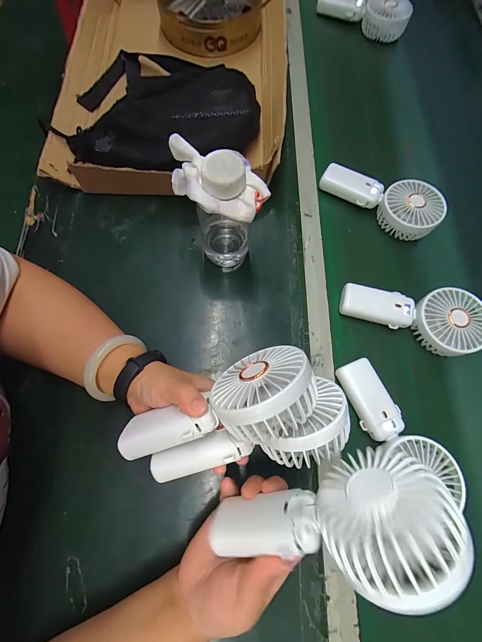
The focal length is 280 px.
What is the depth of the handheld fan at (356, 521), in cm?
20.4
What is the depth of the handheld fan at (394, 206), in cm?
44.2
